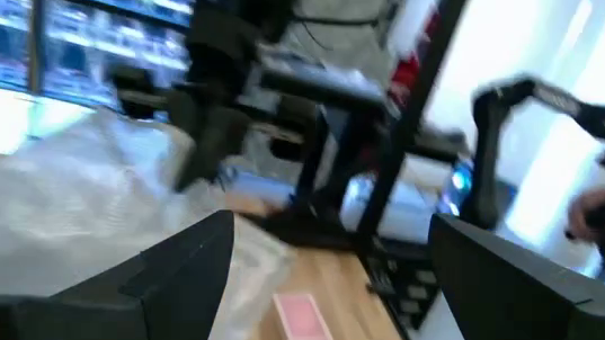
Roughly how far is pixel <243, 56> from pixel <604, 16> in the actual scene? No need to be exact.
About 3.0 metres, straight-line.
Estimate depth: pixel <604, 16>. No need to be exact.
Approximately 2.3 metres.
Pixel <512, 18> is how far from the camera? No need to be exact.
Somewhere near 2.4 metres.
